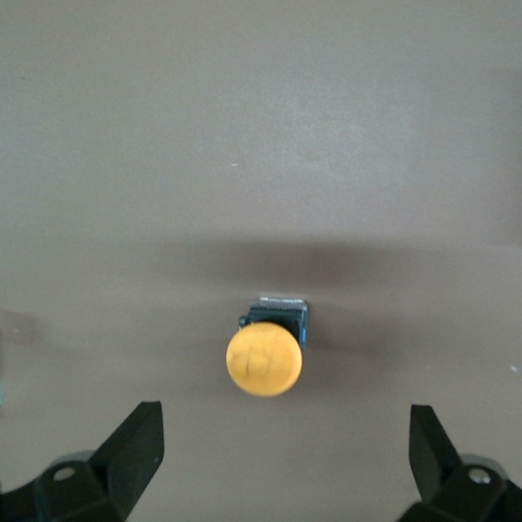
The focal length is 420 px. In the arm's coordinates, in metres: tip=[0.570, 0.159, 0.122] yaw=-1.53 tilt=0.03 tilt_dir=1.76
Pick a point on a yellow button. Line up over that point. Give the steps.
Yellow button: at (263, 353)
Where the gripper would land: (298, 366)
Error right in the picture: about -0.018 m
Error up in the picture: about 0.007 m
Picture right, in the arm's axes = (cos(yaw), sin(yaw)) = (cos(-1.53), sin(-1.53)) = (0.041, -0.999)
Picture up, in the arm's axes = (-sin(yaw), cos(yaw)) = (0.999, 0.041)
Move = error right * picture right + error up * picture up = -0.018 * (0.041, -0.999) + 0.007 * (0.999, 0.041) = (0.006, 0.018) m
Goal = tip + move = (0.570, 0.159) + (0.006, 0.018) = (0.576, 0.177) m
Length of the move = sqrt(0.006^2 + 0.018^2) = 0.019 m
Lined up before moving (within 0.02 m)? 0.019 < 0.02, so yes
